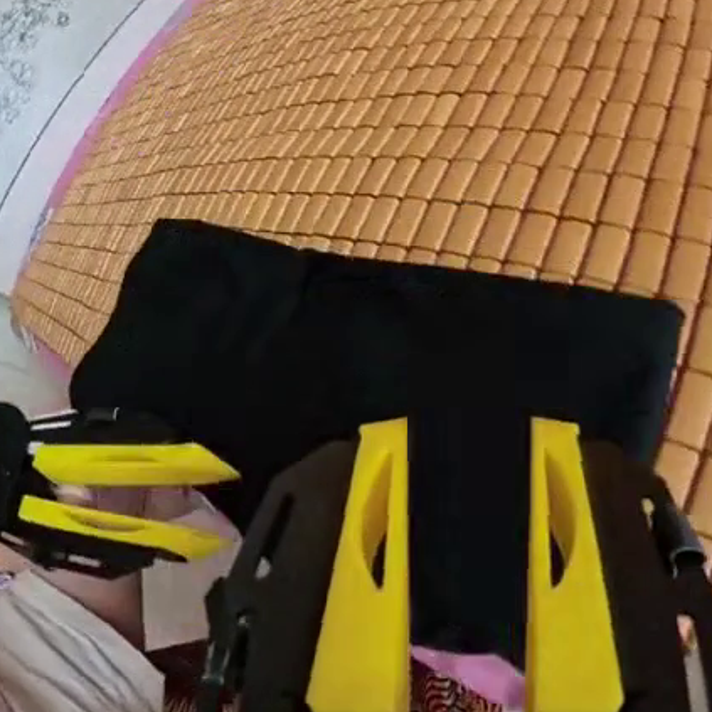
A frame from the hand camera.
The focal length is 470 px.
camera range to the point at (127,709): 33.9 cm
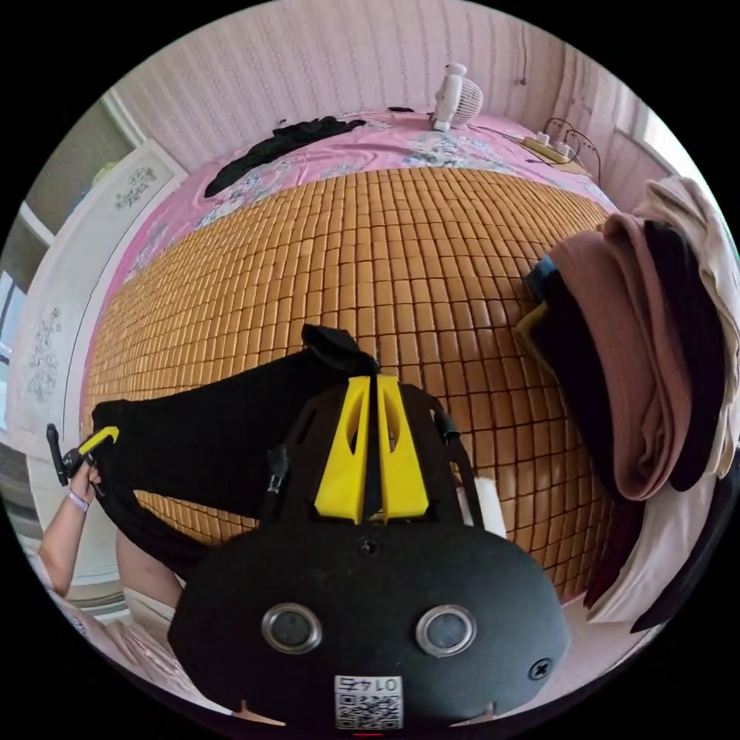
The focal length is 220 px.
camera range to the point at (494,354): 24.3 cm
